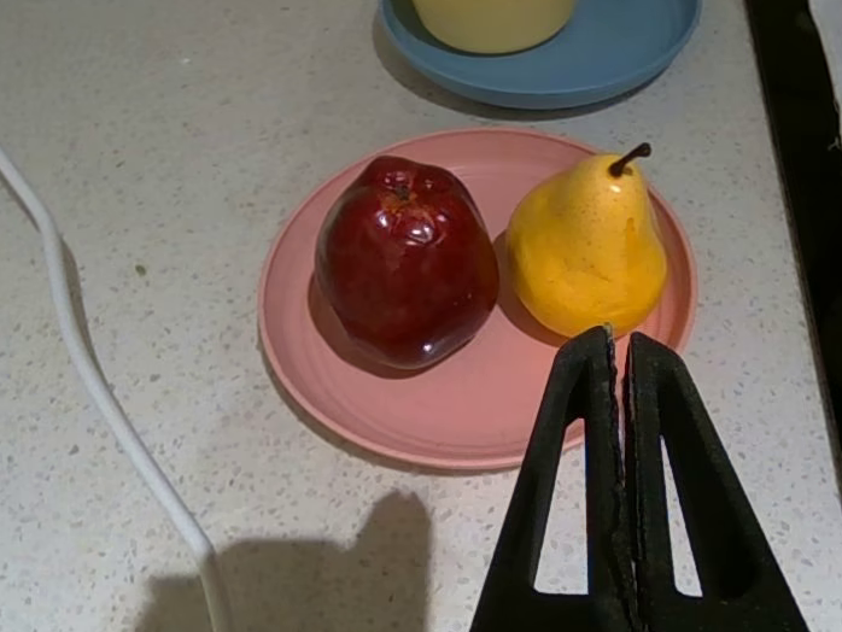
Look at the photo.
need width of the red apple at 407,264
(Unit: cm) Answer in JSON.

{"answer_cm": 7.6}

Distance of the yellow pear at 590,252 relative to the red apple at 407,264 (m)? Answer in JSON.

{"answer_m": 0.073}

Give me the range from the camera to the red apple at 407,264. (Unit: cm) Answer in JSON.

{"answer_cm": 29.8}

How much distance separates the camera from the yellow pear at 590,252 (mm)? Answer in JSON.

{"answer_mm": 316}

